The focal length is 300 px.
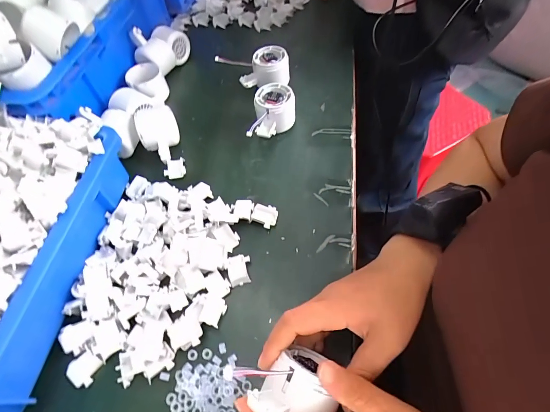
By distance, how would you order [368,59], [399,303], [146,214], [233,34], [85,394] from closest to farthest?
[399,303], [85,394], [146,214], [368,59], [233,34]

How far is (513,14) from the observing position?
474 millimetres

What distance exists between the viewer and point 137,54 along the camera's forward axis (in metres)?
0.535

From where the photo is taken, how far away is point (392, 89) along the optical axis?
508mm

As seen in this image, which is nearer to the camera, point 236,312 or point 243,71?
point 236,312

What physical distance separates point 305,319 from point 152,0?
646mm

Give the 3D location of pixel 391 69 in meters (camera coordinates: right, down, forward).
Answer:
(0.179, -0.210, 0.464)

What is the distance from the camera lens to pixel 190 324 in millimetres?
316

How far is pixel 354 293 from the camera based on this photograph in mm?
243

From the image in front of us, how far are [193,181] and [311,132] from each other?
0.621 ft

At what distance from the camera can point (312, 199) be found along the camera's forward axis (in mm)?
395

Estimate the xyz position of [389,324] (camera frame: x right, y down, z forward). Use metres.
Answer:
(0.089, 0.093, 0.235)

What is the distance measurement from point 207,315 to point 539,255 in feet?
0.927

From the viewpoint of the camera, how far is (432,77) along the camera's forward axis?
0.540m

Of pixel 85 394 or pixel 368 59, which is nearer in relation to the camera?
pixel 85 394

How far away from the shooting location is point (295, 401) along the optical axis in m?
0.214

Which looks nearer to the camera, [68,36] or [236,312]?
[236,312]

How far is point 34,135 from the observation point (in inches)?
13.09

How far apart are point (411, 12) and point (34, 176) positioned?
1.892 ft

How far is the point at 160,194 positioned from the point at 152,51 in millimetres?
288

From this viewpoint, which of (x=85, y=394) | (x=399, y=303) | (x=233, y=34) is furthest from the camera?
(x=233, y=34)

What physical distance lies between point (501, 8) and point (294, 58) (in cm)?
32.0

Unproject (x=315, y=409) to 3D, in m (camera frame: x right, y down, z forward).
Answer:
(0.028, 0.143, 0.211)
